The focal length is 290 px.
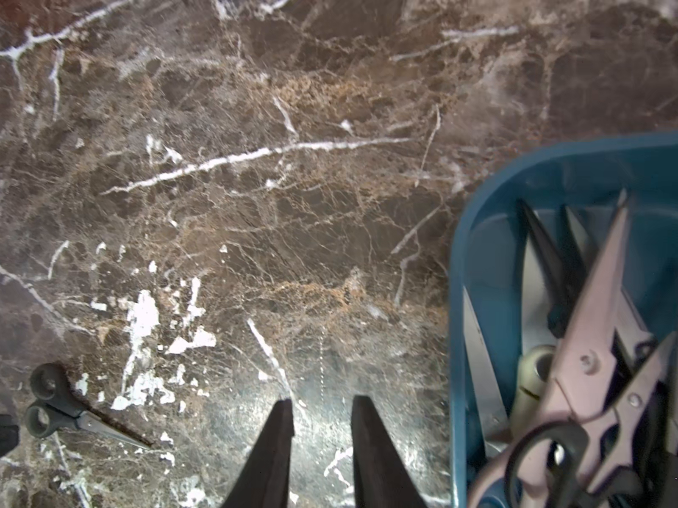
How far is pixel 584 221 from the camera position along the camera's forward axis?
0.590 ft

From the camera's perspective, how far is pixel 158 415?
0.756ft

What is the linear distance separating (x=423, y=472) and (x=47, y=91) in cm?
46.7

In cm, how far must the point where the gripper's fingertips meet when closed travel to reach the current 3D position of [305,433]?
13.8

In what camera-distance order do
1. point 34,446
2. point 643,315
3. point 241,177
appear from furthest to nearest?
1. point 34,446
2. point 241,177
3. point 643,315

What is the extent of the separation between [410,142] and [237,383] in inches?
8.43

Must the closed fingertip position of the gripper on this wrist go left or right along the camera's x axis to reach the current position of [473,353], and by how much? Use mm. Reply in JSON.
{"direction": "right", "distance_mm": 87}

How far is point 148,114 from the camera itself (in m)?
0.247

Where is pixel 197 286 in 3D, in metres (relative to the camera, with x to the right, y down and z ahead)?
(-0.120, 0.026, 0.230)

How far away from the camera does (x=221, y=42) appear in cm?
23.8

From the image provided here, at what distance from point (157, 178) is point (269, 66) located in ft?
0.435

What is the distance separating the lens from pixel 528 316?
0.581ft

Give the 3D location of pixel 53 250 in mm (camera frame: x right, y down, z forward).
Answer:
(-282, -3, 258)

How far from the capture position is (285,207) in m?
0.221

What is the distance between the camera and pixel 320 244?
21.5 centimetres

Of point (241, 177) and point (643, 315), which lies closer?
point (643, 315)

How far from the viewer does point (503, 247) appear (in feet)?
0.621

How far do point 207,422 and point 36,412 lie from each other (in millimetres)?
184

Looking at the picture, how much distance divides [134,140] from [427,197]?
26.1cm

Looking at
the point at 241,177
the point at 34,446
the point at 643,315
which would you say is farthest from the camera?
the point at 34,446

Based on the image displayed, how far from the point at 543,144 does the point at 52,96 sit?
1.439 feet

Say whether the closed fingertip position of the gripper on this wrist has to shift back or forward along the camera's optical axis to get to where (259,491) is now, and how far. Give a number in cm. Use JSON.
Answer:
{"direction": "back", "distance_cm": 3.2}

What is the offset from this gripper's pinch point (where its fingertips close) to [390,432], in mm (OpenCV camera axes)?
(42, 64, 105)

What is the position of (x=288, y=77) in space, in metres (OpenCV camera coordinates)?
(-0.041, -0.132, 0.226)

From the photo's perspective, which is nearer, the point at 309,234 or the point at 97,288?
the point at 309,234

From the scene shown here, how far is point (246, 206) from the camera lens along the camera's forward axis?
0.743 ft

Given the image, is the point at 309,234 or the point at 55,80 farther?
the point at 55,80
